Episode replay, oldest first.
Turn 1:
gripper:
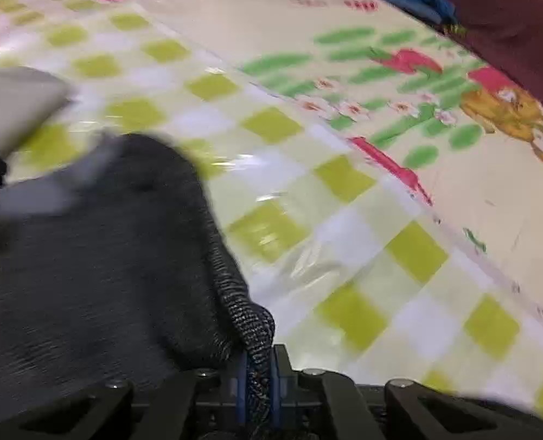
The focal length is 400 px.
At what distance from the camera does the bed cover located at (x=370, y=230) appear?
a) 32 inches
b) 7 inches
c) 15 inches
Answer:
c
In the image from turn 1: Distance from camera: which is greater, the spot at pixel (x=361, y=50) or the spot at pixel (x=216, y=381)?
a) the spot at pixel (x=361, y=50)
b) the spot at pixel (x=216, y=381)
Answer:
a
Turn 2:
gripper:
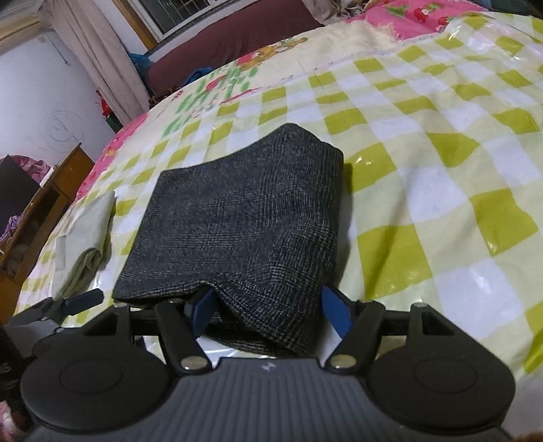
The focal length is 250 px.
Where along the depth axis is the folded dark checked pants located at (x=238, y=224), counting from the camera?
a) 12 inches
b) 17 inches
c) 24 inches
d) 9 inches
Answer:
d
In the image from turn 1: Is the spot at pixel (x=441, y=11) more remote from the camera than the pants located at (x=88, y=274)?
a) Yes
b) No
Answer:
a
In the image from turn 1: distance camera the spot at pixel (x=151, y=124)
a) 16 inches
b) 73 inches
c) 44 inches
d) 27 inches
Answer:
a
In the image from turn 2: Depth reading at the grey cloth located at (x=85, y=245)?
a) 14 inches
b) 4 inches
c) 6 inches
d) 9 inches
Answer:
a
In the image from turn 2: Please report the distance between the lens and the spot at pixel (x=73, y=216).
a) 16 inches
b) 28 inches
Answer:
b
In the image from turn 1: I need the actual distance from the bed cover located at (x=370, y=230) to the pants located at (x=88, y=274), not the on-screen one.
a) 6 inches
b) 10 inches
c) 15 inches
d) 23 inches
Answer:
b
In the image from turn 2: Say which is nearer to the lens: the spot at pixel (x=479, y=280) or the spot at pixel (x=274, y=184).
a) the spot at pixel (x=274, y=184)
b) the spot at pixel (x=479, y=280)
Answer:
b
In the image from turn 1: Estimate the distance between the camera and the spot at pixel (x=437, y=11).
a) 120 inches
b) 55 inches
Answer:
b
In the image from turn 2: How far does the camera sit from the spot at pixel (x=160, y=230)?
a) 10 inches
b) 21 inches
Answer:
a
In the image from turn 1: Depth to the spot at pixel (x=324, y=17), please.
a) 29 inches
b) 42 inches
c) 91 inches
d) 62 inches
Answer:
a
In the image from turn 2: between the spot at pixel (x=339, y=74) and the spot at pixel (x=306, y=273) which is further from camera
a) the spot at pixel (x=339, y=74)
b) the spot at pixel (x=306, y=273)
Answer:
a
